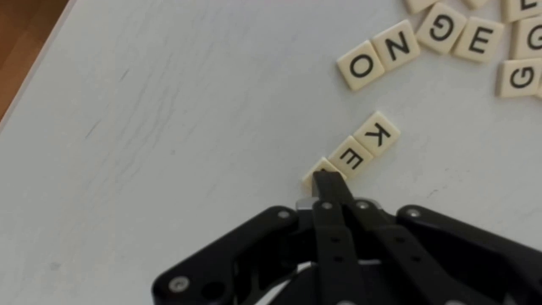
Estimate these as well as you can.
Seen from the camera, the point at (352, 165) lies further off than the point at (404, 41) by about 2.4 cm.
